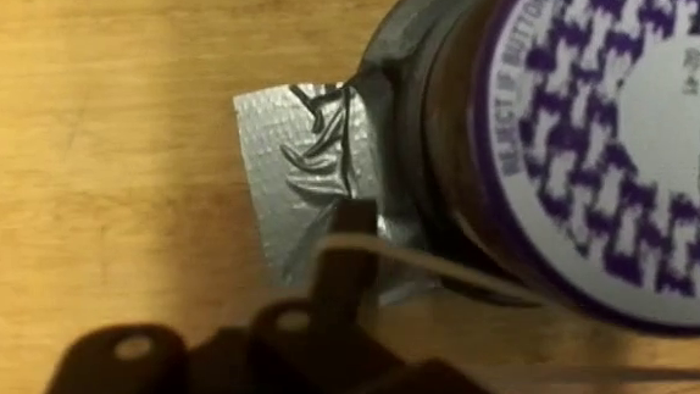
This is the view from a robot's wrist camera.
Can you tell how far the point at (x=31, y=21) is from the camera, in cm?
Approximately 26.1 cm.
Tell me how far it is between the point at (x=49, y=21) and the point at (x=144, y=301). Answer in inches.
Best guess: 3.3 in.
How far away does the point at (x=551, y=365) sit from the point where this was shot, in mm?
It's 270 mm away.
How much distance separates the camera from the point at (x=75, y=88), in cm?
Looks like 26.2 cm.
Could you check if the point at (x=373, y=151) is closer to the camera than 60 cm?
Yes
